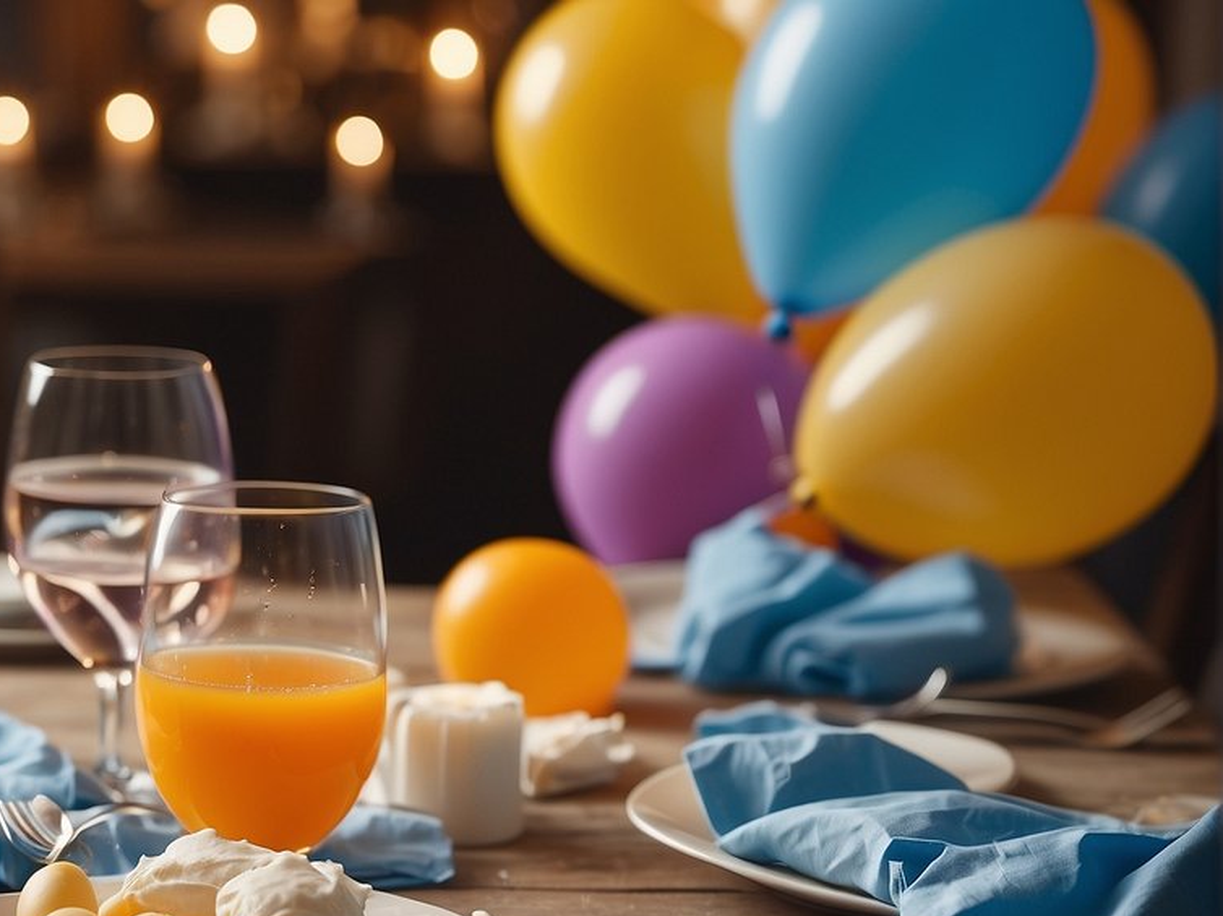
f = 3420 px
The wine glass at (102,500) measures 10cm across.
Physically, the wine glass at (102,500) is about 21cm in length.
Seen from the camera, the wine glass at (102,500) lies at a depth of 159cm.
